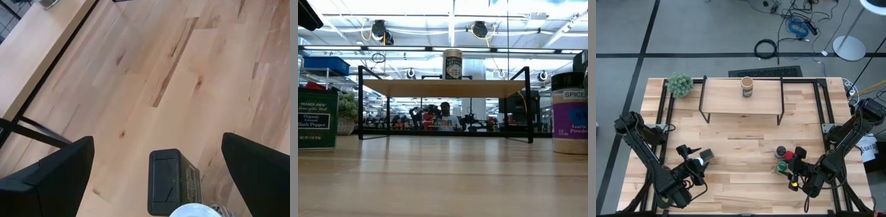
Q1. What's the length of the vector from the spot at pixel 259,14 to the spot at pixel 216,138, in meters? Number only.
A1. 0.215

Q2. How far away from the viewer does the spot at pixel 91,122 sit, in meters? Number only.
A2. 0.379

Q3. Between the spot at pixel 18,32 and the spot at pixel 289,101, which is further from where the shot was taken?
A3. spot at pixel 18,32

